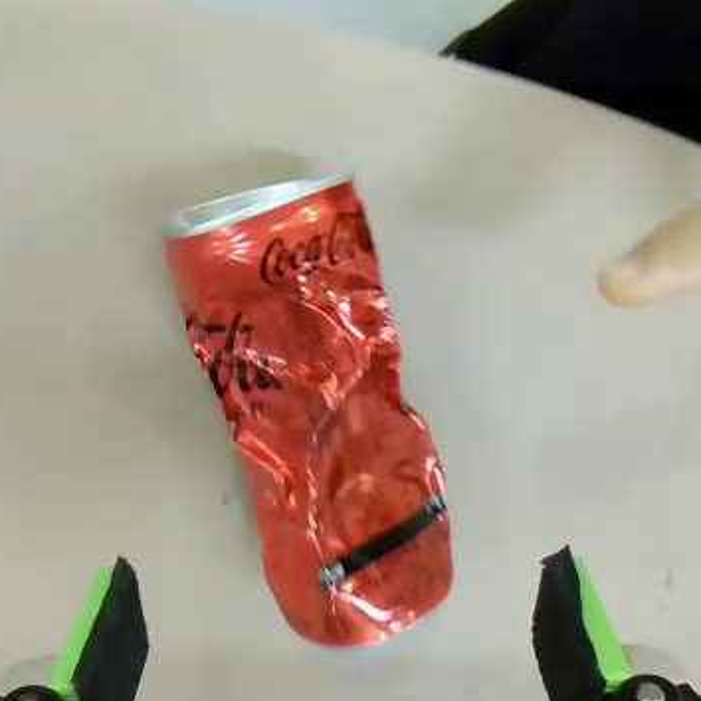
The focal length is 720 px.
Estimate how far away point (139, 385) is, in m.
0.206
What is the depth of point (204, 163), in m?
0.194
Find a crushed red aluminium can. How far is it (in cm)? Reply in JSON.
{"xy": [274, 264], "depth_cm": 15.9}
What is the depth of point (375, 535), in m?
0.185
